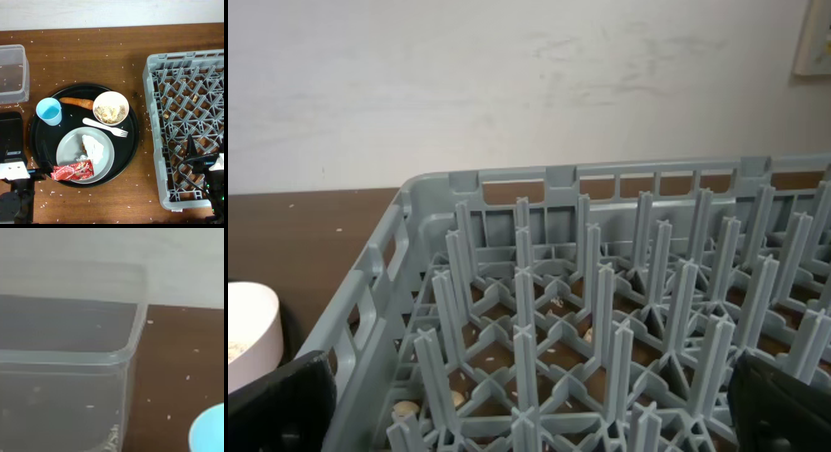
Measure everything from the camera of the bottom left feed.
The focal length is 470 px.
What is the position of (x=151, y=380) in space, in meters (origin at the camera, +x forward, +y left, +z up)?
(0.461, -0.040, -0.040)

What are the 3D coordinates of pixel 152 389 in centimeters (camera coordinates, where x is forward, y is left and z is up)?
(44.7, -4.0, -4.7)

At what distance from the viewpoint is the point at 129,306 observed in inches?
19.14

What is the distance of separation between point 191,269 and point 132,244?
0.081m

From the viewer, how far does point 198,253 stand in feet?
1.937

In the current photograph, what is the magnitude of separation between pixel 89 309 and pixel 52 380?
0.618ft

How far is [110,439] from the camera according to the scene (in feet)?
1.160

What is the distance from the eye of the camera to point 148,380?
18.15 inches

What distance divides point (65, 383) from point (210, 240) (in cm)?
33.9

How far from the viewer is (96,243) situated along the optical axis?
0.612 meters

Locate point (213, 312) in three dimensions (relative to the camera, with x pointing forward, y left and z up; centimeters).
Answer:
(60.3, -13.3, 3.6)

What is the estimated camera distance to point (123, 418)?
0.342 metres

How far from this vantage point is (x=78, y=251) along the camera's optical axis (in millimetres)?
622

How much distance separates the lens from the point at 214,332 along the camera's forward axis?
55.1 centimetres

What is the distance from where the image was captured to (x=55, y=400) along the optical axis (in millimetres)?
333

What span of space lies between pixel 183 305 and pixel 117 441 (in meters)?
0.309

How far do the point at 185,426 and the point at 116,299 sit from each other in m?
0.163
